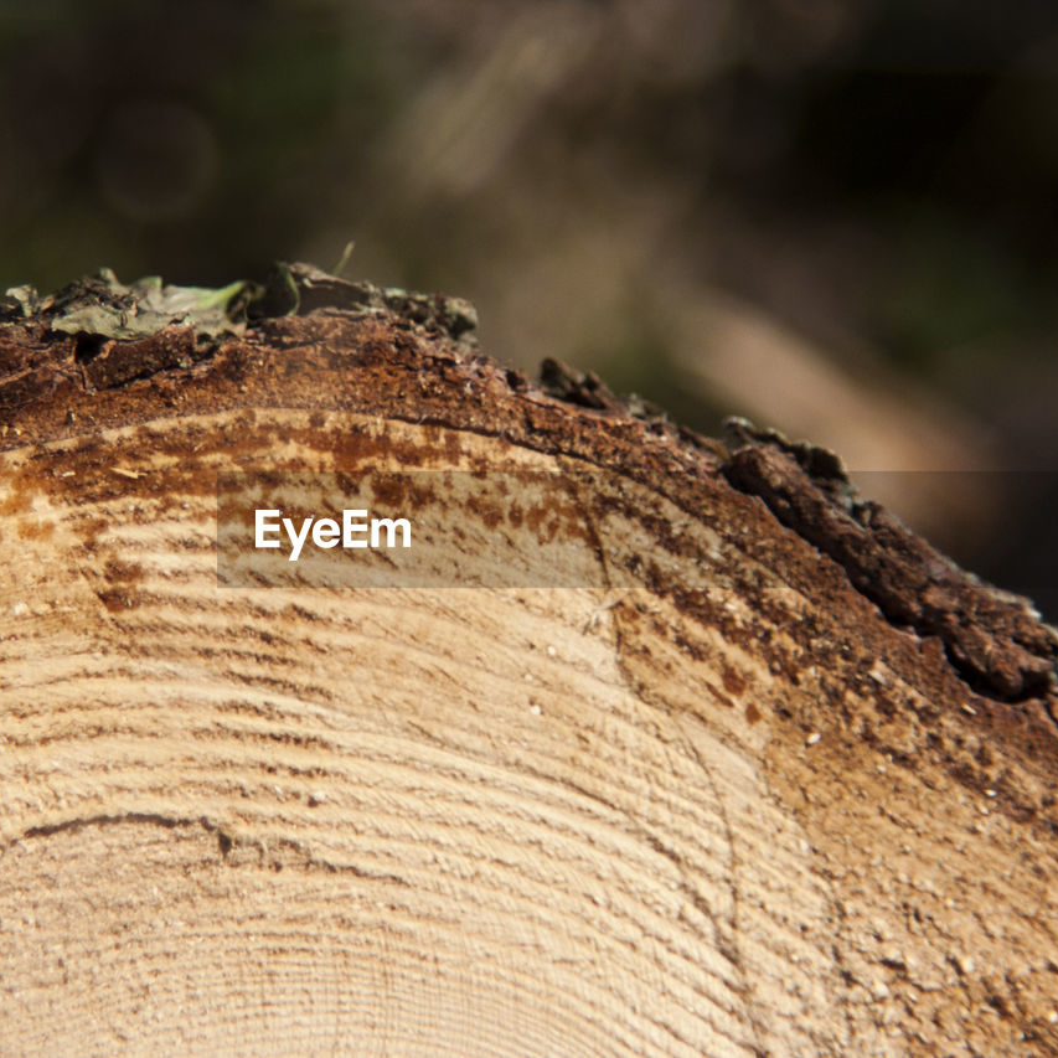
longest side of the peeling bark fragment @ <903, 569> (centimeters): 4.2
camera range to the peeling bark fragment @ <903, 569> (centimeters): 13.1
